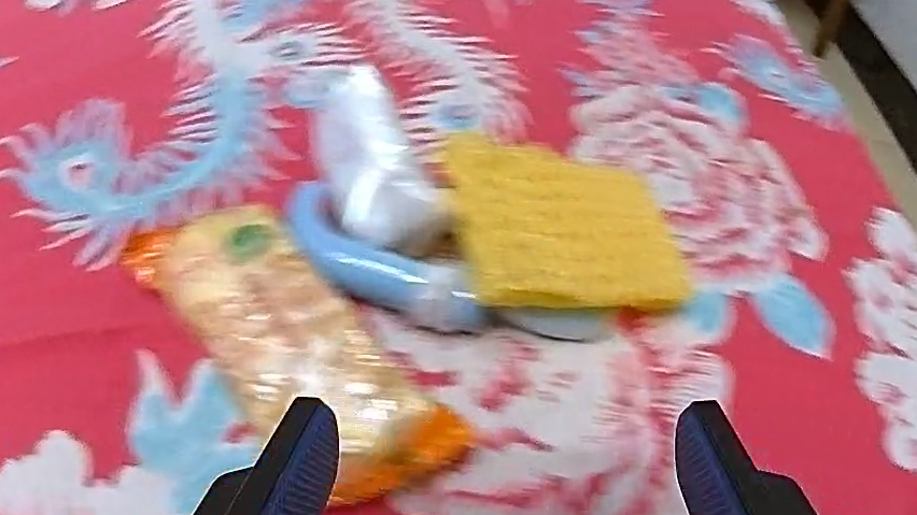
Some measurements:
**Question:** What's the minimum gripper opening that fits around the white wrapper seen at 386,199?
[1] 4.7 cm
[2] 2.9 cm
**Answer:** [2] 2.9 cm

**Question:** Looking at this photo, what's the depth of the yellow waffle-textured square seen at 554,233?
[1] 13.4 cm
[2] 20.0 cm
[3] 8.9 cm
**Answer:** [2] 20.0 cm

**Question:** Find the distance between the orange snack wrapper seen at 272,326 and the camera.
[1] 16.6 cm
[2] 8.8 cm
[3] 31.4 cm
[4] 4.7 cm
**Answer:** [1] 16.6 cm

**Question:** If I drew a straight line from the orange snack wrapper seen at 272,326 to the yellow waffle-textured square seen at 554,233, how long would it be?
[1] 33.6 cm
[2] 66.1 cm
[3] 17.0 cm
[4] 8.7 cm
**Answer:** [4] 8.7 cm

